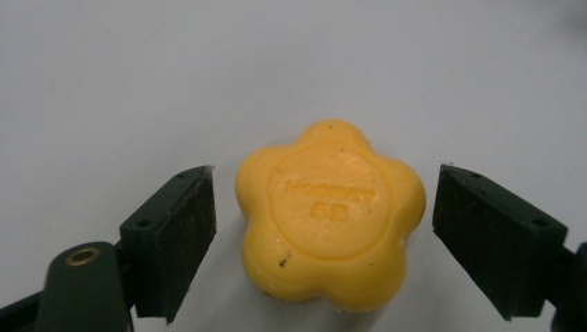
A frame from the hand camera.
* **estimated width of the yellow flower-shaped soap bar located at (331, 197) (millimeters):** 58
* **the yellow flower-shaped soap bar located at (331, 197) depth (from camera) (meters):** 0.093
